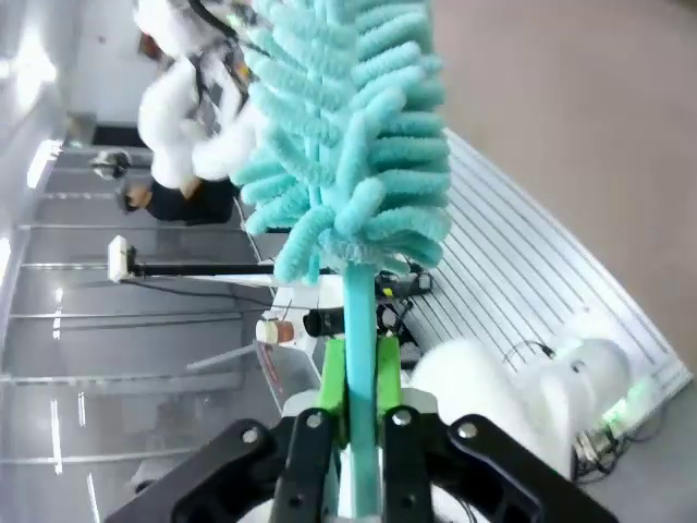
| distance between the surface at (78,450) and the surface at (169,268) | 2860 mm. |
| line length the surface at (496,105) to the surface at (130,333) | 3507 mm. |
| the surface at (603,406) observed depth | 472 mm. |
| the surface at (130,333) distance from lens | 3171 mm. |
| the surface at (78,450) camera distance | 2294 mm. |
| the surface at (599,124) or the surface at (169,268) farther away | The surface at (169,268). |
